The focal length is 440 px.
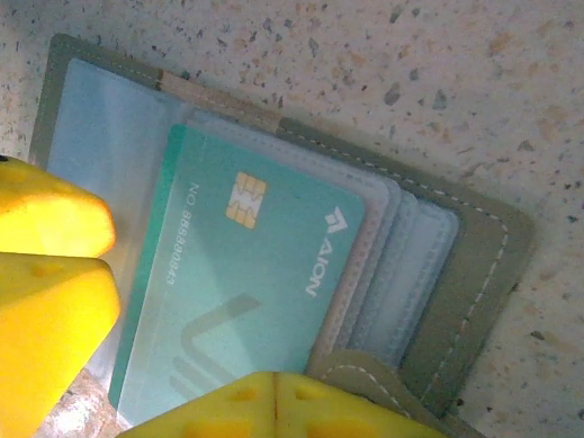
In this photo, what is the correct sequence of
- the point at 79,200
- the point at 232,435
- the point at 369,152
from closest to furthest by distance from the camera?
1. the point at 232,435
2. the point at 369,152
3. the point at 79,200

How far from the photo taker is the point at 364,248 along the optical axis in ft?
0.27

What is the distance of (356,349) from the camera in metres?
0.09

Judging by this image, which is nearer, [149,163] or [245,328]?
[245,328]

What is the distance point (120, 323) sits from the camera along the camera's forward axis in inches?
5.03

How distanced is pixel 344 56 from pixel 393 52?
0.01 metres

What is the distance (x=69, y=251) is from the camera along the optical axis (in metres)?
0.12

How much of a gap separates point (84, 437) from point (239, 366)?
0.325 feet

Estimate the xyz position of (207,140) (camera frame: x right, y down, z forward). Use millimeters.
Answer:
(-20, -18, 102)

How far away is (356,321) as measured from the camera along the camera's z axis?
8.7 cm

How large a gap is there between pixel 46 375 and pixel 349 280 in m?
0.06

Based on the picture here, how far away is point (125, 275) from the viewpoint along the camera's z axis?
0.13m

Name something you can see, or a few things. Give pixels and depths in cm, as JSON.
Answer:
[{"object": "green card", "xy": [246, 284], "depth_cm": 9.8}]

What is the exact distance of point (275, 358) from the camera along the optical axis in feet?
0.31

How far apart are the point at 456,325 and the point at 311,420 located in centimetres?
3.4

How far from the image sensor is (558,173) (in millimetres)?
77

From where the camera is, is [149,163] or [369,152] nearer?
[369,152]

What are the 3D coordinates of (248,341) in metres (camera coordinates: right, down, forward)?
(-0.010, 0.028, 0.098)
